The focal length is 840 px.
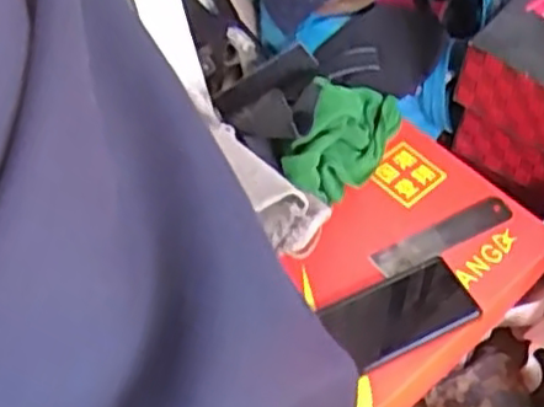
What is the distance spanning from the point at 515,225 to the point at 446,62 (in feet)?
0.577

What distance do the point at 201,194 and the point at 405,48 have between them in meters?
0.649

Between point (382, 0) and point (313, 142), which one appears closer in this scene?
point (313, 142)

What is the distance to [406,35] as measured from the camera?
0.849 m

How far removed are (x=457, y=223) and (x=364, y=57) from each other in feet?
0.647

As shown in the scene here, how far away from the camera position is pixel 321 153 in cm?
78.4

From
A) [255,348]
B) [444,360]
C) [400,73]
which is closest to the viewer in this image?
[255,348]

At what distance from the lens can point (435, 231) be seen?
0.782 meters

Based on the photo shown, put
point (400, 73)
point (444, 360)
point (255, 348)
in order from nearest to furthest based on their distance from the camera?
point (255, 348), point (444, 360), point (400, 73)

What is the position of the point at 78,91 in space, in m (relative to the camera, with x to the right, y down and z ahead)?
(-0.046, -0.027, 0.207)

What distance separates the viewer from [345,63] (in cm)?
87.2

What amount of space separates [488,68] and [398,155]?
0.121 metres

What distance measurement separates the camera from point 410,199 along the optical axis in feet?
2.673

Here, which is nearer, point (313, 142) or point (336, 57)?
point (313, 142)

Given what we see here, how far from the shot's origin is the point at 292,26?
0.846 metres

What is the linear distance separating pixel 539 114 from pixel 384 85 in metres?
0.162

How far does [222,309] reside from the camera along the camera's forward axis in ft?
0.743

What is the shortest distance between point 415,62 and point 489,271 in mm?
223

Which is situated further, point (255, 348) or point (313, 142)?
point (313, 142)

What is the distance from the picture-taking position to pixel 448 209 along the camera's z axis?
800mm

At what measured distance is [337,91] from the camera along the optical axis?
80.1 centimetres

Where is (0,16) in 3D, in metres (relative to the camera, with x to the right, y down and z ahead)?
(-0.056, -0.039, 0.181)

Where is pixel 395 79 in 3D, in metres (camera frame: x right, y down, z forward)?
(0.125, -0.126, 0.846)
